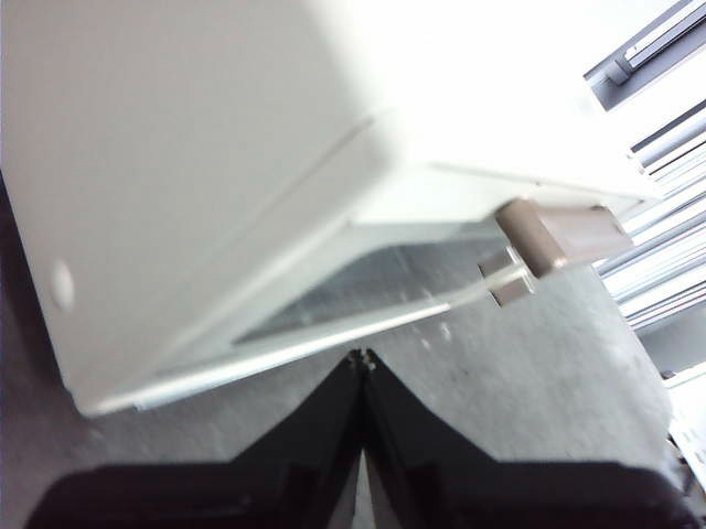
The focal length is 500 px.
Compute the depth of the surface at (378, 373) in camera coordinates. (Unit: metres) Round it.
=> approximately 0.11 metres
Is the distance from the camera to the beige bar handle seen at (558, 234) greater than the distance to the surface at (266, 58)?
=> yes
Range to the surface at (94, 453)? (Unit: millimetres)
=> approximately 225 millimetres
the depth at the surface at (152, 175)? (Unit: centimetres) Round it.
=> approximately 15 centimetres
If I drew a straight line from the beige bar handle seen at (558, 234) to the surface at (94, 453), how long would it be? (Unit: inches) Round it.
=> approximately 9 inches
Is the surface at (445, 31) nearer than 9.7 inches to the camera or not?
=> yes
